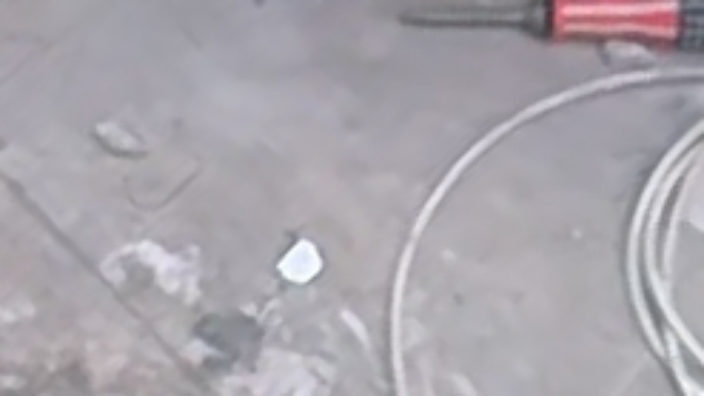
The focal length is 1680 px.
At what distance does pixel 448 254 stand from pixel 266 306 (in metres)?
0.092

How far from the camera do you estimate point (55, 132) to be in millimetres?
838

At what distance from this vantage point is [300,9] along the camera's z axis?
2.871ft

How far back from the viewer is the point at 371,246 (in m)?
0.819

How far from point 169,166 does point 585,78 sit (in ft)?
0.704

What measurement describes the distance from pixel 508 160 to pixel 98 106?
0.207 meters

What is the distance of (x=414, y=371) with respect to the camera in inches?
31.01

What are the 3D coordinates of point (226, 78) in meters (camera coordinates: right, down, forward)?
(-0.064, -0.061, 0.859)

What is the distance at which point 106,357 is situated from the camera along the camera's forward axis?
0.789 metres

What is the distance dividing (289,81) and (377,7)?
0.061m

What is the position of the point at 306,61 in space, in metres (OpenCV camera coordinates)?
(-0.024, -0.070, 0.864)

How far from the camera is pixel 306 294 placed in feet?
2.639

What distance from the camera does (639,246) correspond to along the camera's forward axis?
0.818 metres

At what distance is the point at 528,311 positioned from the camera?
80.5cm

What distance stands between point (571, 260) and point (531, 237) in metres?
0.022

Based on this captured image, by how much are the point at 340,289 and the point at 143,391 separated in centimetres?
10.7

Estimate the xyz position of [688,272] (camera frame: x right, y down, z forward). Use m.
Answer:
(0.160, 0.036, 0.817)

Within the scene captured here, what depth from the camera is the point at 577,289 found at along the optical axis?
2.655ft
